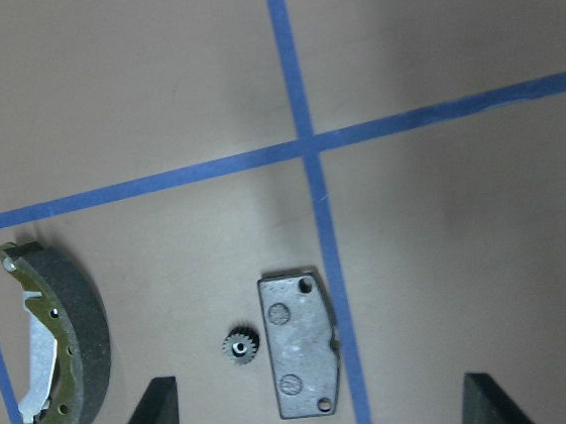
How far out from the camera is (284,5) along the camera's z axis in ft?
0.861

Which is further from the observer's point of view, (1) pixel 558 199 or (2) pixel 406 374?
(2) pixel 406 374

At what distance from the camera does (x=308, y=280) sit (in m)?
0.278

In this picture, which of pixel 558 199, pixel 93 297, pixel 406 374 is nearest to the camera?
pixel 558 199

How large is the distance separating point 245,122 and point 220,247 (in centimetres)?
7.7

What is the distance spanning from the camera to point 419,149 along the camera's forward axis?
26.3cm

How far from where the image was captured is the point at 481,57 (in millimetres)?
251

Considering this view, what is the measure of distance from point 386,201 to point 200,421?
188 mm

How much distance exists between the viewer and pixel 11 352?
1.052 ft

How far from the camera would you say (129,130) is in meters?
0.286

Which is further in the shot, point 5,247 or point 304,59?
point 5,247

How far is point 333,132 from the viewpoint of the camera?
0.881ft

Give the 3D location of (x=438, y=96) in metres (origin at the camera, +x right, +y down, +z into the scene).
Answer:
(0.085, -0.063, 0.257)

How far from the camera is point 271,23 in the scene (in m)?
0.265

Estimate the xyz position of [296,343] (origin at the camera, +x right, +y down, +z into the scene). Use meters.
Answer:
(0.008, 0.079, 0.280)

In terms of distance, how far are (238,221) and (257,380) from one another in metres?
0.102

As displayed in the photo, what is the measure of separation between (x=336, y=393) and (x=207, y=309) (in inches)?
3.71

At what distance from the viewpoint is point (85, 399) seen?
0.940ft

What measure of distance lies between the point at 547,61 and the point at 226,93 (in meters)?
0.174

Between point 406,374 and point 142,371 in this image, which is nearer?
point 406,374

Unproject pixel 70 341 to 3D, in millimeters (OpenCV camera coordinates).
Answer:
(-127, 78, 278)

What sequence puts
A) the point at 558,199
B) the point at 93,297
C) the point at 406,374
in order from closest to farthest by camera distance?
the point at 558,199
the point at 406,374
the point at 93,297

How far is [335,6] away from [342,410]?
239mm
